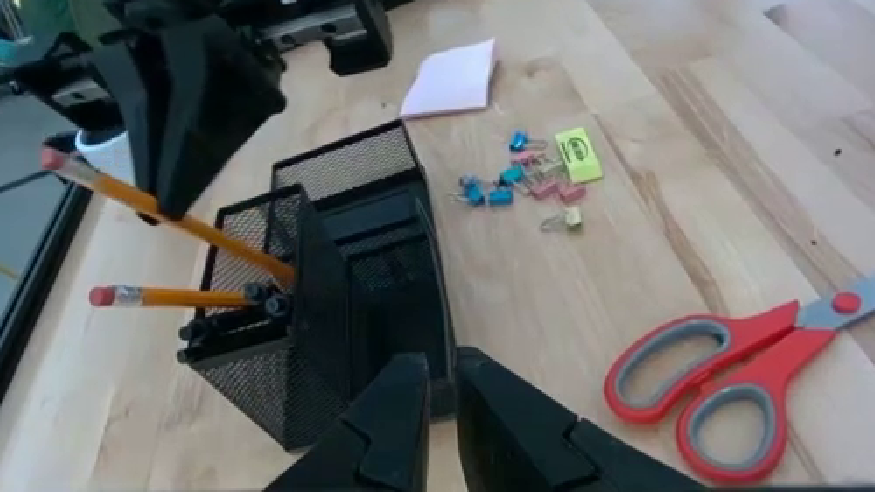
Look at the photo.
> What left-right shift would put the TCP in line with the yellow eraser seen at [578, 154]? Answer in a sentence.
With respect to the gripper tips, the lateral displacement of the yellow eraser seen at [578, 154] is 12.0 cm to the right.
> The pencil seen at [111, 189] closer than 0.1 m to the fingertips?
no
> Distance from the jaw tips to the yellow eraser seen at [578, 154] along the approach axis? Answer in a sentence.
Moving straight along its axis, the tool tip reaches the level of the yellow eraser seen at [578, 154] after 28.7 cm.
